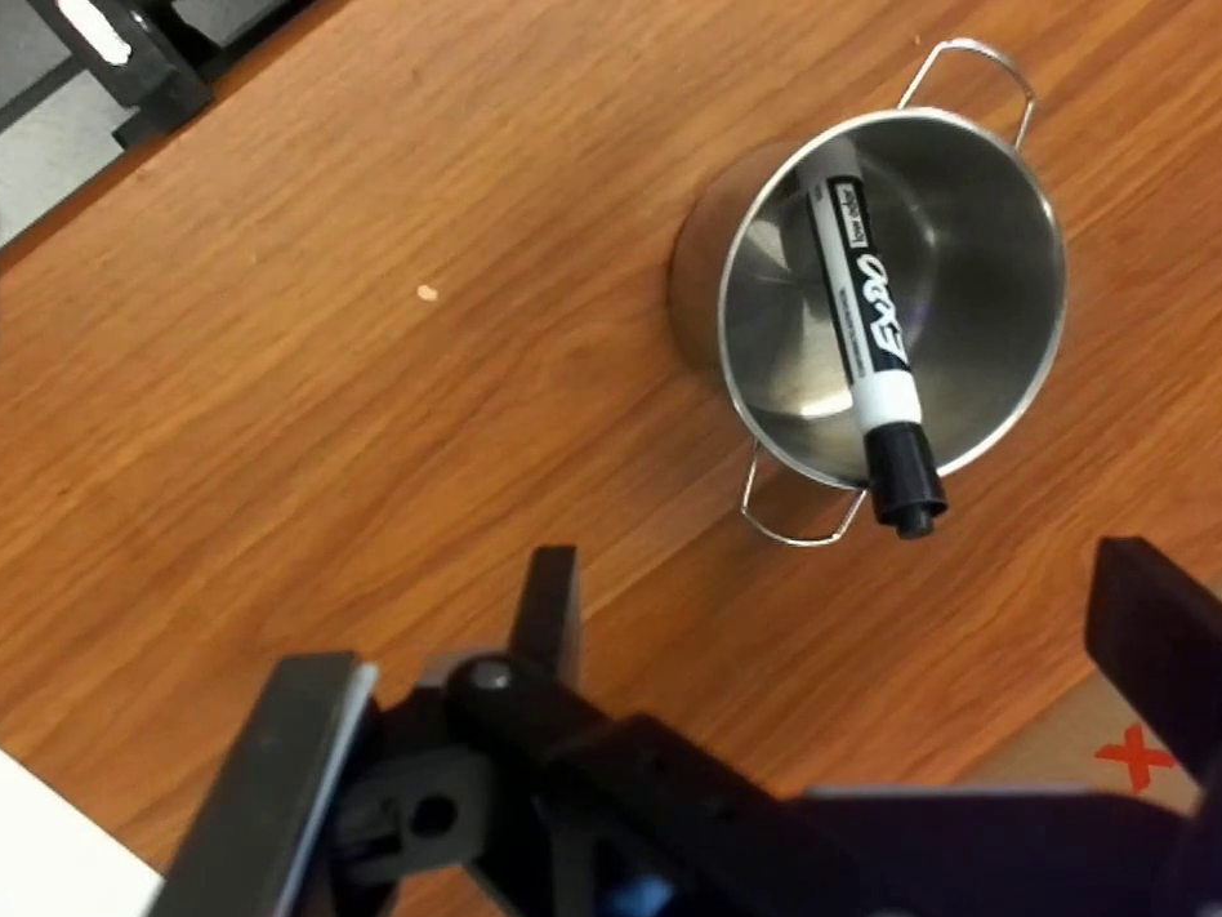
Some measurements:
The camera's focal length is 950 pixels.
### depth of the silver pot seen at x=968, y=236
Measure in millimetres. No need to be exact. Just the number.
268

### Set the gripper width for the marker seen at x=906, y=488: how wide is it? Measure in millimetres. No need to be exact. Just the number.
16

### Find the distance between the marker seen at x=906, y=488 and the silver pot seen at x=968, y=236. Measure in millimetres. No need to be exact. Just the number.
84

